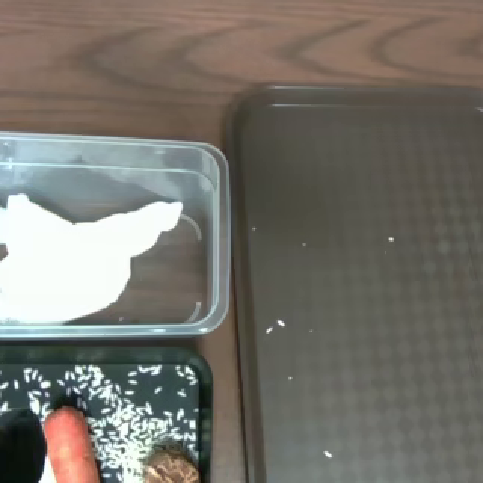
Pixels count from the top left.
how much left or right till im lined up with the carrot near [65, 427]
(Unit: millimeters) 148 left
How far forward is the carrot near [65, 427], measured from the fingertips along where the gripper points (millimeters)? 183
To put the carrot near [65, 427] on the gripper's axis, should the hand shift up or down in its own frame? down
